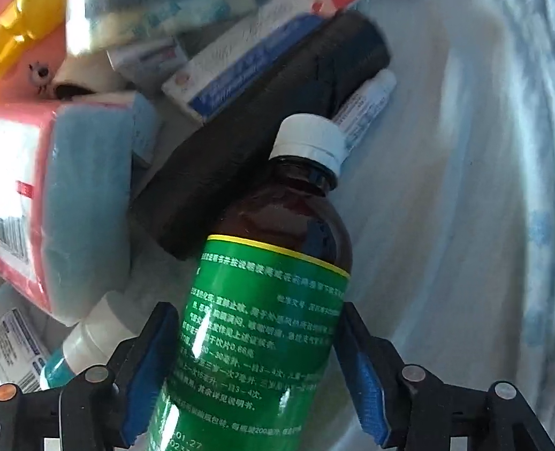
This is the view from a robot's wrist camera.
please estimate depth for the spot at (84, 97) 5.8 inches
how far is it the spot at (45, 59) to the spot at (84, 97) 2.3 inches
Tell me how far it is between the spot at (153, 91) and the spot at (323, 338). 6.1 inches
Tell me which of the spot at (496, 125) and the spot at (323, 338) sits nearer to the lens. The spot at (323, 338)
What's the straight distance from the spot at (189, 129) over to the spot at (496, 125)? 6.4 inches
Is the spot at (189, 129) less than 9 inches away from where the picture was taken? Yes
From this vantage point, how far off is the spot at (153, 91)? 6.5 inches
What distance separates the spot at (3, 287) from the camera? 5.8 inches
